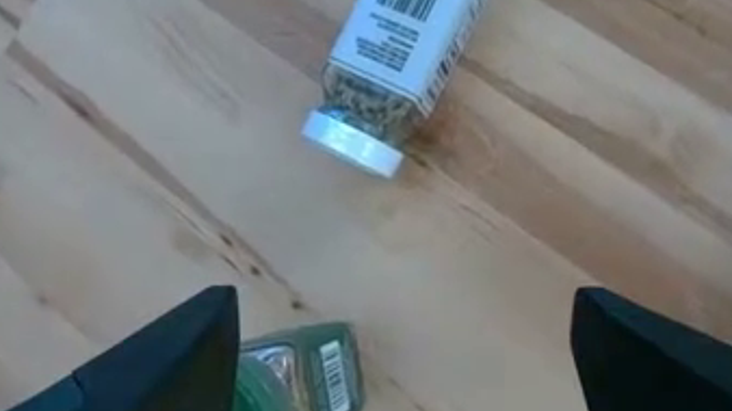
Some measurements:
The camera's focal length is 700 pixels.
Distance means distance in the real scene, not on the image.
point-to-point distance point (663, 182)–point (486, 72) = 0.089 metres
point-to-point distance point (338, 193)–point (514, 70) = 0.098 metres
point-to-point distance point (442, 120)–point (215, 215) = 0.121 metres
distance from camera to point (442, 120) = 0.321 metres
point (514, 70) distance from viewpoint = 0.314 metres
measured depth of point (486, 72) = 0.317 metres
